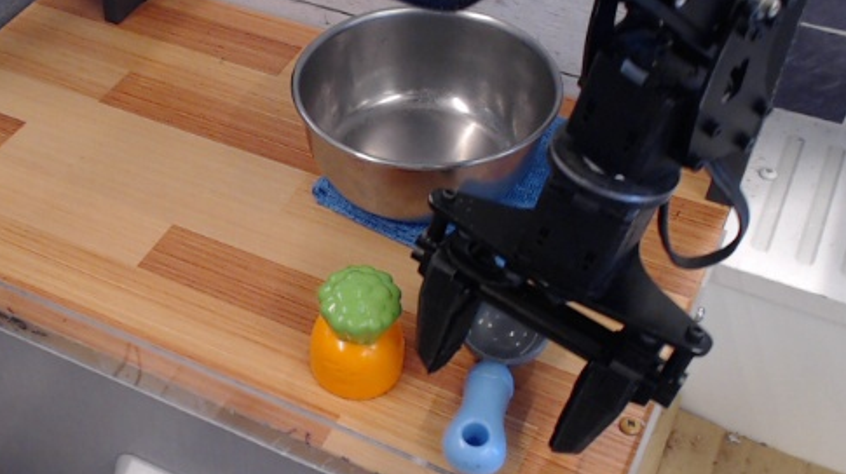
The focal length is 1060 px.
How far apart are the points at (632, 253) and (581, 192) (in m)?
0.061
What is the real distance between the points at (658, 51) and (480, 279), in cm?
10.2
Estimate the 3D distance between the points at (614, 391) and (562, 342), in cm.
2.5
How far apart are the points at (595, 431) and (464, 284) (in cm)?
6.6
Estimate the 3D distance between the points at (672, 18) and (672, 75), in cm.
4.4
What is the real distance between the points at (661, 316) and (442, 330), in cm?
7.7
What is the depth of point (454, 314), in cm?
37.4
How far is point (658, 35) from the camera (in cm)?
31.4
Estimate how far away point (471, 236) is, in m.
0.373
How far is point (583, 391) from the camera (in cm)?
35.3
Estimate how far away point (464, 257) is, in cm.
36.8
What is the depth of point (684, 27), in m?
0.262
